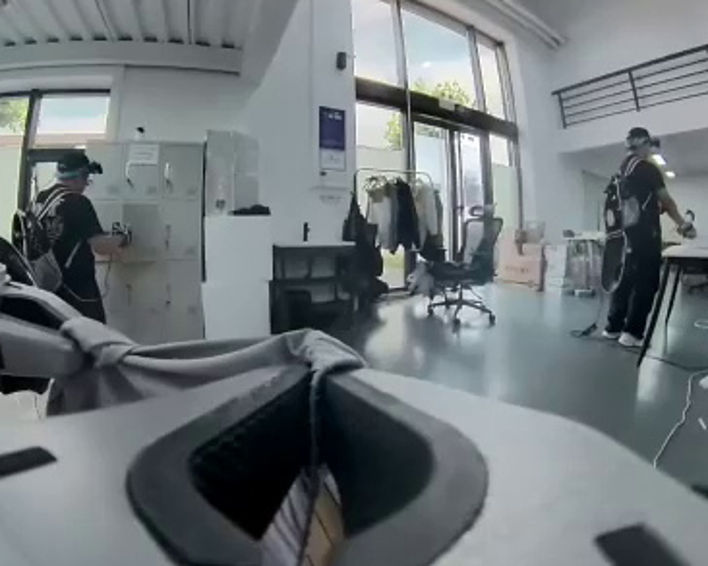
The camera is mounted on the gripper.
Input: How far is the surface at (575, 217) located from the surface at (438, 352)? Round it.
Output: 5.5 meters
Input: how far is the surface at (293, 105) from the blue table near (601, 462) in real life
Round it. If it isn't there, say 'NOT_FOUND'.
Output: NOT_FOUND
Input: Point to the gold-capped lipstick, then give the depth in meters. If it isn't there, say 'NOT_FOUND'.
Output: NOT_FOUND
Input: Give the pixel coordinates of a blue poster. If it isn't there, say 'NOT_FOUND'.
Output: (329, 132)
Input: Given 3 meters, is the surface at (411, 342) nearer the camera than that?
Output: yes
